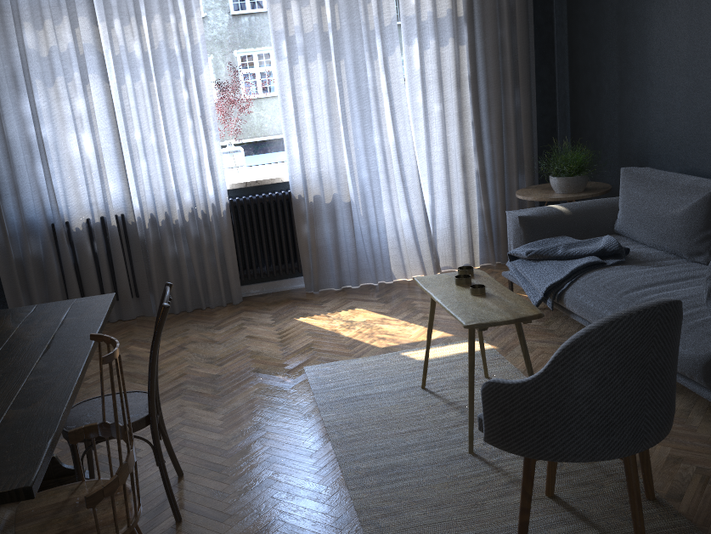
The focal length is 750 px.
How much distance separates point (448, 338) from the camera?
4227 mm

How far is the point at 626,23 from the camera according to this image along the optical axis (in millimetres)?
4641

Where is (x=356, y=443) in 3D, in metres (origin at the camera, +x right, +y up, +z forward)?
(0.00, -0.74, 3.13)

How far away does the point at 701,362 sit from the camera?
9.09 feet

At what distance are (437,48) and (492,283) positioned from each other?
2.49 m

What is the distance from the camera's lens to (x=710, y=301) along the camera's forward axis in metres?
3.01

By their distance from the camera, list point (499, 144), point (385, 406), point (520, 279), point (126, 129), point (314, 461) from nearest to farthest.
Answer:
point (314, 461) < point (385, 406) < point (520, 279) < point (126, 129) < point (499, 144)

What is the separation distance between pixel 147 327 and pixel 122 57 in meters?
1.77

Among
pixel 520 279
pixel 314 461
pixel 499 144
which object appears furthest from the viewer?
pixel 499 144

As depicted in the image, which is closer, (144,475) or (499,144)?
(144,475)

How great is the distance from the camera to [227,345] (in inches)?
177

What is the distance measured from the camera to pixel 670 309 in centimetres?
204

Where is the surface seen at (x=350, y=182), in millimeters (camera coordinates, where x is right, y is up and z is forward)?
(-37, 594, 5315)

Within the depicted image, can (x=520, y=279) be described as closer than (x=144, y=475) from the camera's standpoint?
No

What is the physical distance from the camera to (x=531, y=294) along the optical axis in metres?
3.99

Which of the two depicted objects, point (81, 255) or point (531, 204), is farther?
point (531, 204)

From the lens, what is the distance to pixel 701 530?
7.76ft

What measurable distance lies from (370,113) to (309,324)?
153 centimetres

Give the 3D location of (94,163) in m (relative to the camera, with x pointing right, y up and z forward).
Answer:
(-1.75, 0.69, 5.00)

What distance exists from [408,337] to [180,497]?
1825mm

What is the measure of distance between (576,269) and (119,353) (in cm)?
250

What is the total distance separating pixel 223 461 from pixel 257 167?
9.46 feet

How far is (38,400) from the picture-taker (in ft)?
6.63
